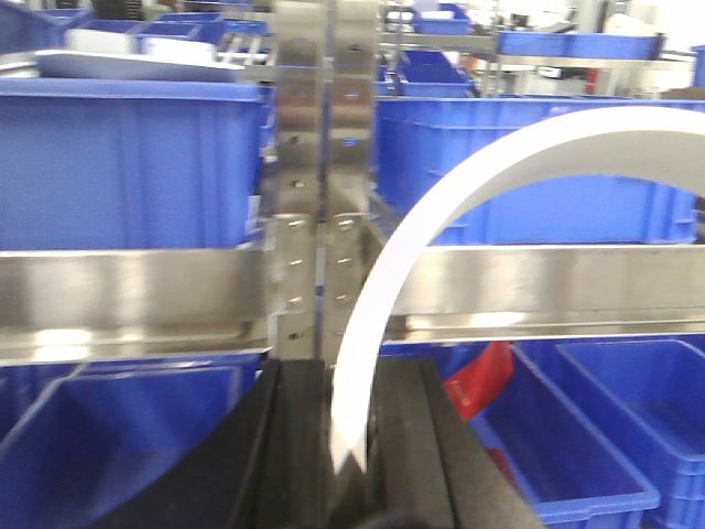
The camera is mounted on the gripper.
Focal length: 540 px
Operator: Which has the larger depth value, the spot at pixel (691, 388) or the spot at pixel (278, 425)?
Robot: The spot at pixel (691, 388)
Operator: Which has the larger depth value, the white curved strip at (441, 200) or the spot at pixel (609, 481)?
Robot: The spot at pixel (609, 481)
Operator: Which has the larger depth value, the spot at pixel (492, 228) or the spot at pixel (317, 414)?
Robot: The spot at pixel (492, 228)
